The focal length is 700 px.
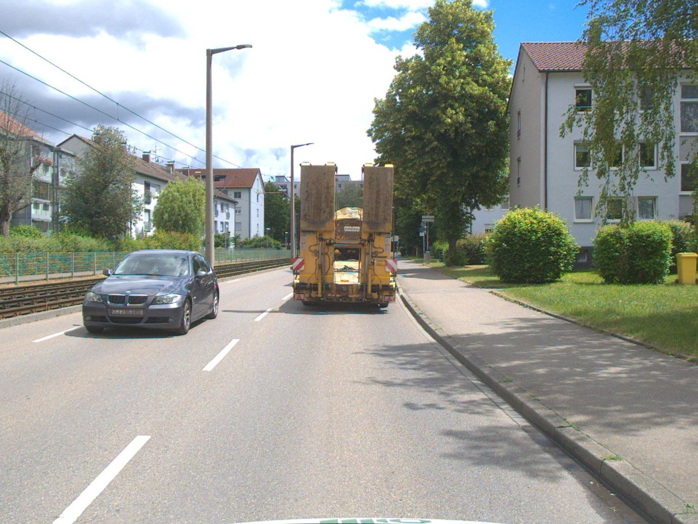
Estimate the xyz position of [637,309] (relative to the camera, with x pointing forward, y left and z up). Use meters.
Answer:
(13.75, -5.60, -0.88)

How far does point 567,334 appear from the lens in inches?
458

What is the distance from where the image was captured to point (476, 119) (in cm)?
4225

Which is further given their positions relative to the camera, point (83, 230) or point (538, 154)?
point (83, 230)

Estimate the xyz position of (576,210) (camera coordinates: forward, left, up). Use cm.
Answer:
(3482, -1120, 243)

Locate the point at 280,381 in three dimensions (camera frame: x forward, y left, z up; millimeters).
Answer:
(8189, 801, -1326)

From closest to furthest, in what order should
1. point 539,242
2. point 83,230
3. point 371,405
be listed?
point 371,405 < point 539,242 < point 83,230

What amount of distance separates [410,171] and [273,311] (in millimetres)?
28019

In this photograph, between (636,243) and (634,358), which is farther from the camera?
(636,243)

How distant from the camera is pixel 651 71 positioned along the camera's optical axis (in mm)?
11324

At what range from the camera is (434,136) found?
42942 millimetres

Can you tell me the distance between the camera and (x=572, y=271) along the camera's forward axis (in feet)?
103

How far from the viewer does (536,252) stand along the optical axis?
25245mm

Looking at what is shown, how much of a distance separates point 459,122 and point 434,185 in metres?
4.78

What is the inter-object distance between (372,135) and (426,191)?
5497mm

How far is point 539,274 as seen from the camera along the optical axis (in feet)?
83.6

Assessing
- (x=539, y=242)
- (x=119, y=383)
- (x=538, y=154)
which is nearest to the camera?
(x=119, y=383)

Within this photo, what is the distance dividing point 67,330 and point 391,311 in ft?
25.5

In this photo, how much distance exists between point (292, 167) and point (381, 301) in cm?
4327

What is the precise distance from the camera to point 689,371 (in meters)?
8.20

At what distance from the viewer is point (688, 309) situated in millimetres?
13427

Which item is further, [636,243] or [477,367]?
[636,243]

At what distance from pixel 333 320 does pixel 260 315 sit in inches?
66.6
